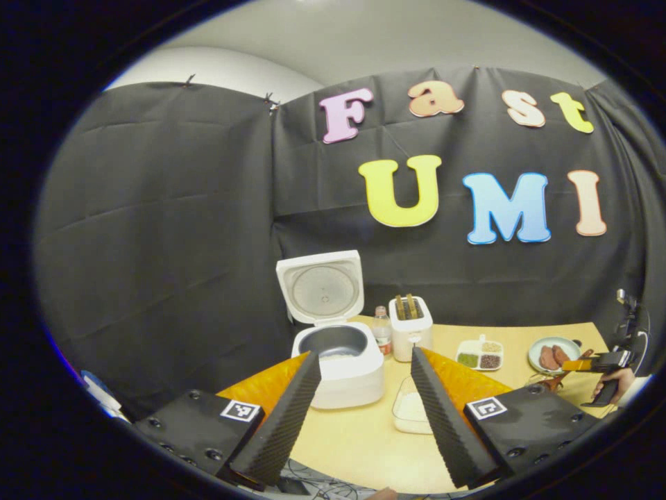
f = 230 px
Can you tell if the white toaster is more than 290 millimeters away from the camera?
Yes.
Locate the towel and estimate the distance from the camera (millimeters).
Not in the image.
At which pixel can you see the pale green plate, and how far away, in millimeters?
(533, 353), 409 millimeters
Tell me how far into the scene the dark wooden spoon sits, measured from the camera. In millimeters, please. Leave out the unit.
Not in the image.
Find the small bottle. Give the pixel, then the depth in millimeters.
(381, 329), 663 millimeters
